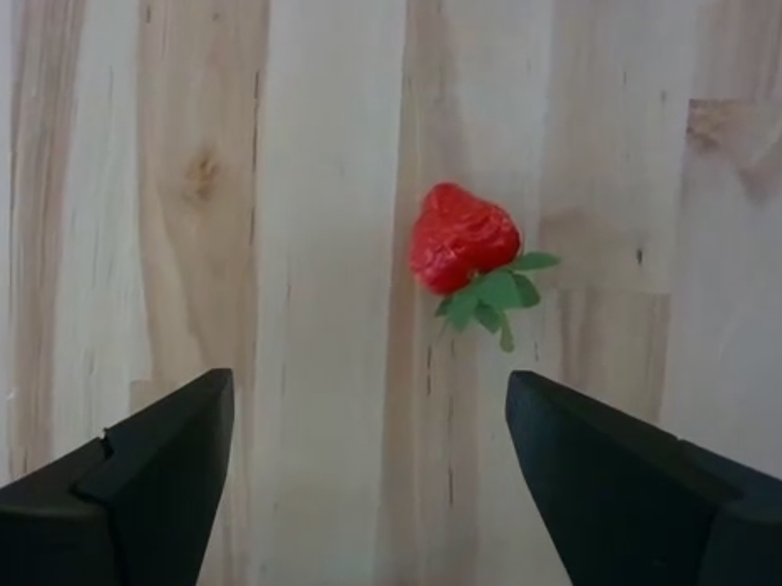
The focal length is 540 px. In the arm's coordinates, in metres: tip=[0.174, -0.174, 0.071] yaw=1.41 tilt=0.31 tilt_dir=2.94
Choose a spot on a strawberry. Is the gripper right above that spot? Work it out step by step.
Strawberry: at (461, 245)
Spot straight below the gripper: (351, 347)
Error right in the image ≈ 0.029 m
Error up in the image ≈ 0.032 m
Image right, in the arm's axes = (cos(yaw), sin(yaw)) = (cos(1.41), sin(1.41)) = (0.160, 0.987)
Image up, in the arm's axes = (-sin(yaw), cos(yaw)) = (-0.987, 0.160)
Move = error right × image right + error up × image up = 0.029 × (0.160, 0.987) + 0.032 × (-0.987, 0.160) = (-0.027, 0.034) m
Goal = tip + move = (0.174, -0.174) + (-0.027, 0.034) = (0.147, -0.140) m
Length of the move = √((-0.027)² + 0.034²) = 0.043 m
Lined up (within 0.02 m)? 0.043 ≥ 0.02, so no
